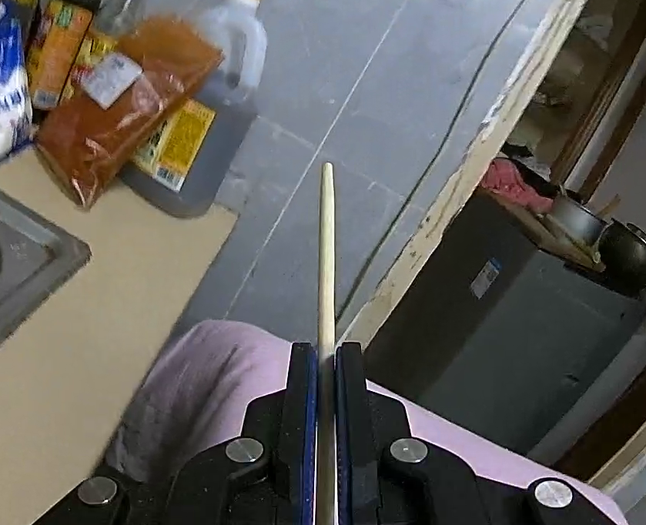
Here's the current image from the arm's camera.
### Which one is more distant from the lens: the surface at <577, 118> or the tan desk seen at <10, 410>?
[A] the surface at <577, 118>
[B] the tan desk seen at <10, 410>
A

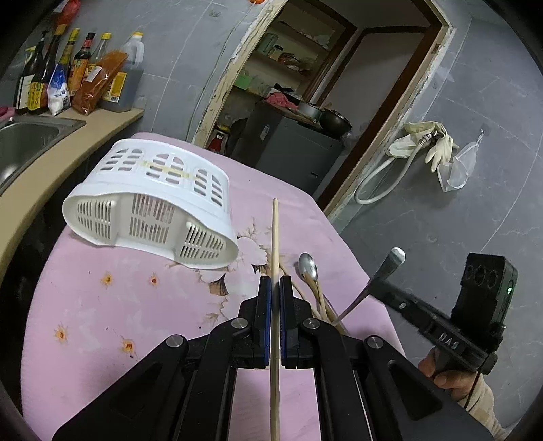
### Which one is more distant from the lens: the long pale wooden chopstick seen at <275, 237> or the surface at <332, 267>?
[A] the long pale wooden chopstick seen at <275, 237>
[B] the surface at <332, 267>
B

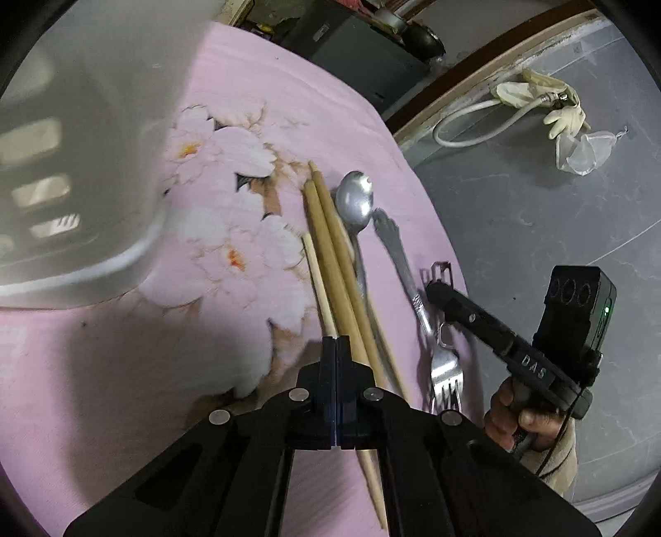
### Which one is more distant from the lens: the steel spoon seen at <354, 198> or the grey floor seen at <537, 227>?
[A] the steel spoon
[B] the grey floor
B

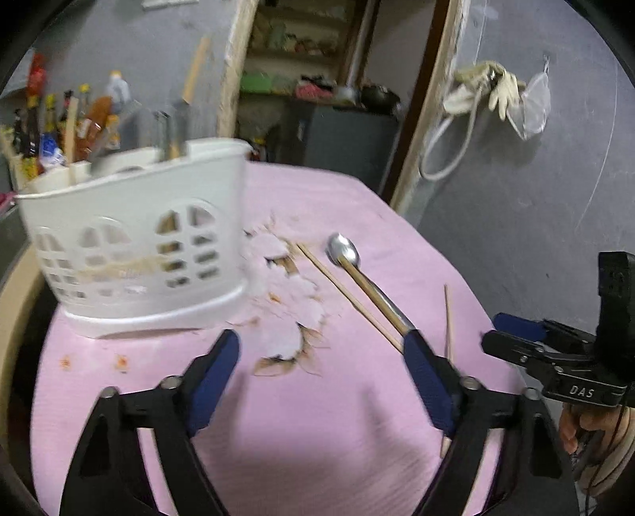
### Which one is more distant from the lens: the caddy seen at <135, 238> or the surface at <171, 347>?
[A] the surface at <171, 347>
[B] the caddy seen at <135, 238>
A

